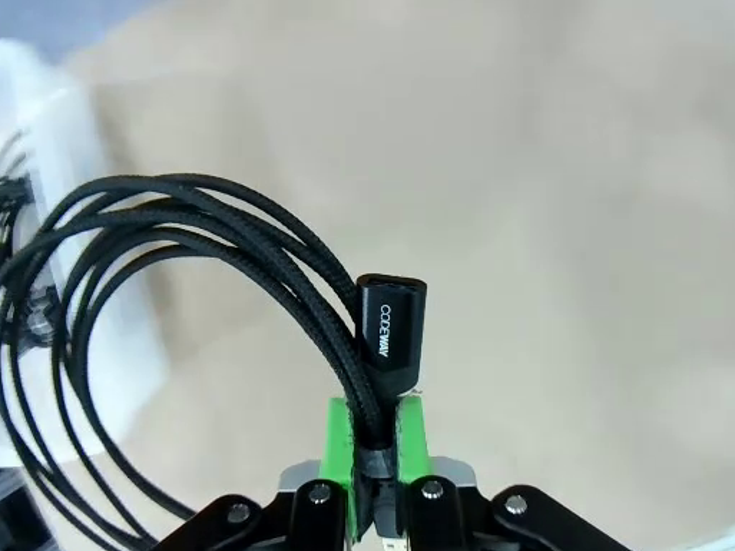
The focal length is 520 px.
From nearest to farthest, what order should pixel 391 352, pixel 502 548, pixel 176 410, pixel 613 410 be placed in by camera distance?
pixel 502 548 → pixel 391 352 → pixel 613 410 → pixel 176 410

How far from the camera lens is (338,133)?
1.237 feet

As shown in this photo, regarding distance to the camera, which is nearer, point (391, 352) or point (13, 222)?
point (391, 352)

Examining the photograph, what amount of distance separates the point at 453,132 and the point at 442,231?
0.072 m

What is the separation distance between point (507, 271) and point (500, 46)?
0.166 meters

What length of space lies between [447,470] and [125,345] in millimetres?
367

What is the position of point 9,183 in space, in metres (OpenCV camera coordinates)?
(-0.335, -0.090, 0.402)

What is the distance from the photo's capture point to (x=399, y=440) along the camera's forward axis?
12.7 cm

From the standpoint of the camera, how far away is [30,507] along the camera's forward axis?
4.300ft

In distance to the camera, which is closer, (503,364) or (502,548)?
(502,548)

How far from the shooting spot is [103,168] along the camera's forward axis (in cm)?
40.9

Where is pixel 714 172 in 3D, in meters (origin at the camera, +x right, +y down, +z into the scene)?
(0.261, -0.082, 0.327)

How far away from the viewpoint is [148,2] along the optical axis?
1.279ft

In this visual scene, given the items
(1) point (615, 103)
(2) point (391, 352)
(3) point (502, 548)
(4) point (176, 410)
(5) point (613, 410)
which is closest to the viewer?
(3) point (502, 548)

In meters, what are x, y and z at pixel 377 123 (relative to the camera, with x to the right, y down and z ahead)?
(0.007, -0.111, 0.371)

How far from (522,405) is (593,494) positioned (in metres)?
0.107

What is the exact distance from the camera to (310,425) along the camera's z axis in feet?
1.362

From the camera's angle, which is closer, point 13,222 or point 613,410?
point 613,410

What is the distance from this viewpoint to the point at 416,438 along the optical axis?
12.5 cm

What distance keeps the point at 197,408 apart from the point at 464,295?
0.825 ft

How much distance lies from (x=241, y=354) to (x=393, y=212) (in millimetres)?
170

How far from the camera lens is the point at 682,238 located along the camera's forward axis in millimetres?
339

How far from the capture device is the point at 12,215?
0.406 meters
